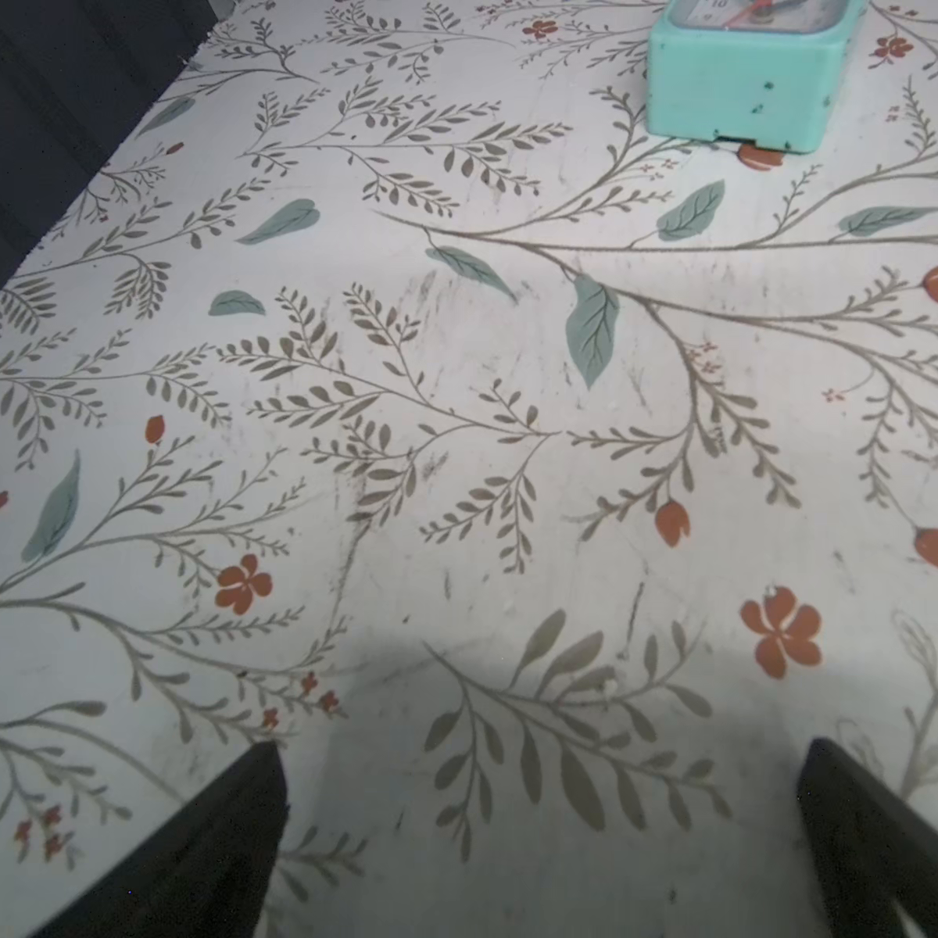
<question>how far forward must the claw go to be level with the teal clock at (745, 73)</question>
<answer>5.3 in</answer>
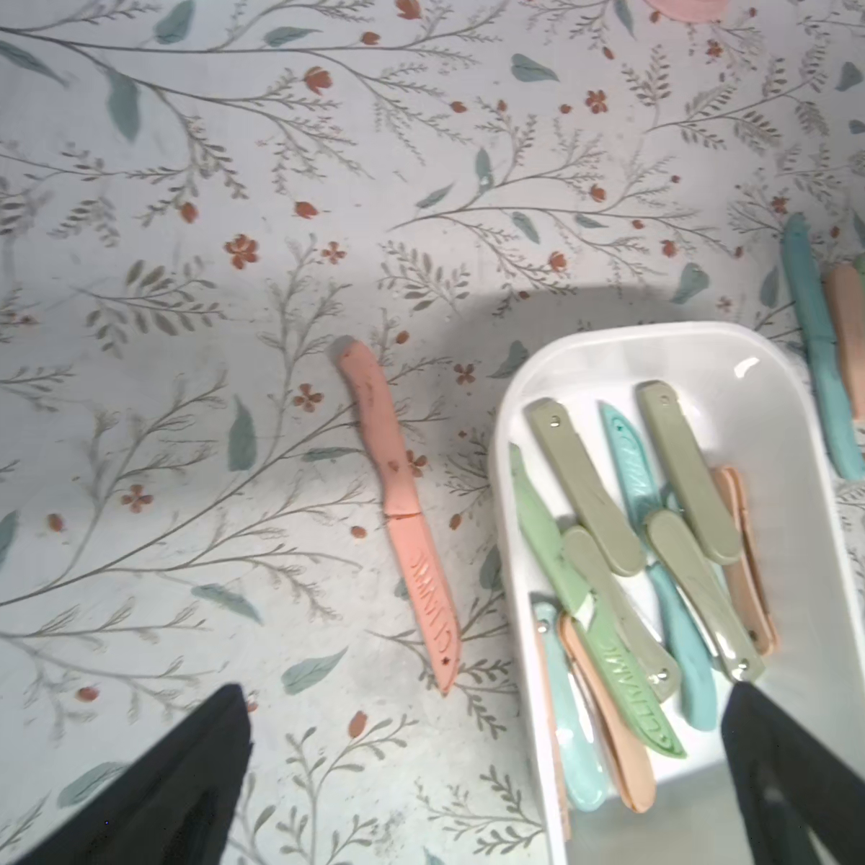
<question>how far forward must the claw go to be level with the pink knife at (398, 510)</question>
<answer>5.4 in</answer>
